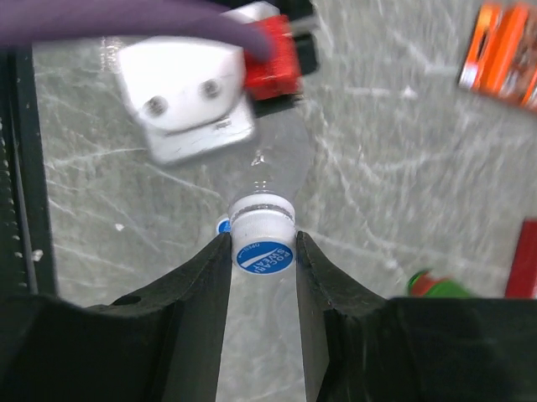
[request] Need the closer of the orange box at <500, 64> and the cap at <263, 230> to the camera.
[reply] cap
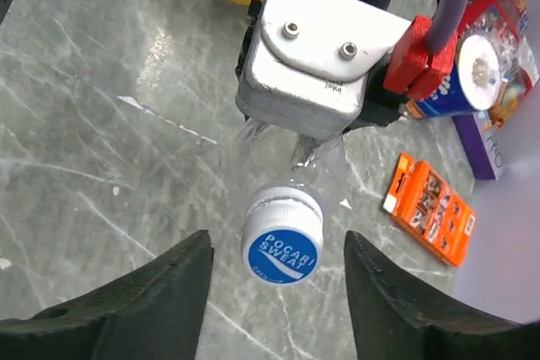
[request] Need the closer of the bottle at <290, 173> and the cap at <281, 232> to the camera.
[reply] cap
